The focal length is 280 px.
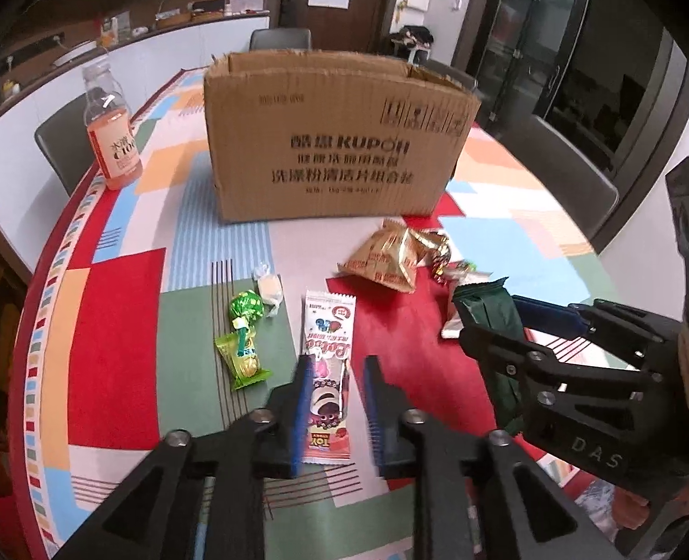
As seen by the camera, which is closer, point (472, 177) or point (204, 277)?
point (204, 277)

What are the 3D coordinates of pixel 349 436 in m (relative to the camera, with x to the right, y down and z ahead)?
(0.004, 0.104, 0.167)

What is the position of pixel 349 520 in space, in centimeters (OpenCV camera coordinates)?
(0.4, 15.3, 13.1)

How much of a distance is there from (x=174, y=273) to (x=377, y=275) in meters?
0.180

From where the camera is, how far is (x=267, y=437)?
0.229ft

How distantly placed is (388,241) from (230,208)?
149mm

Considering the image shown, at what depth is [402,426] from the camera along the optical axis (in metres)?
0.073

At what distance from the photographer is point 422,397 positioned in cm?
19.0

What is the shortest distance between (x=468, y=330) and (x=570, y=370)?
0.201 ft

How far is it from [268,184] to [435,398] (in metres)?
0.224

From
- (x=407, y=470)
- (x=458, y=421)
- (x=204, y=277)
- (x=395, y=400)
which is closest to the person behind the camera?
(x=407, y=470)

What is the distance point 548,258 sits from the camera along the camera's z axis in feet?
1.045

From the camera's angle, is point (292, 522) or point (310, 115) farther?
point (310, 115)

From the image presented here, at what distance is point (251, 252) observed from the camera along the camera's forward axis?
247mm

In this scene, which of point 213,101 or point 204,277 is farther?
point 204,277

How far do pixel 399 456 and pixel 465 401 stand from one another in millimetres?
157

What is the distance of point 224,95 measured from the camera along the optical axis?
0.155 metres

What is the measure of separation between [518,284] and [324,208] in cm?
22.9

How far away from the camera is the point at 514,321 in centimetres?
13.9

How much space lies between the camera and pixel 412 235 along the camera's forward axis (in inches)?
9.34

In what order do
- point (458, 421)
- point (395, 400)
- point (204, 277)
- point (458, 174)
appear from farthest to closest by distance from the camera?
point (458, 174)
point (204, 277)
point (458, 421)
point (395, 400)

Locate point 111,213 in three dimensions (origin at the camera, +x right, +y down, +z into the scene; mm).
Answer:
(-291, -88, 255)

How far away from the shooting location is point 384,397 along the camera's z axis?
0.088 meters
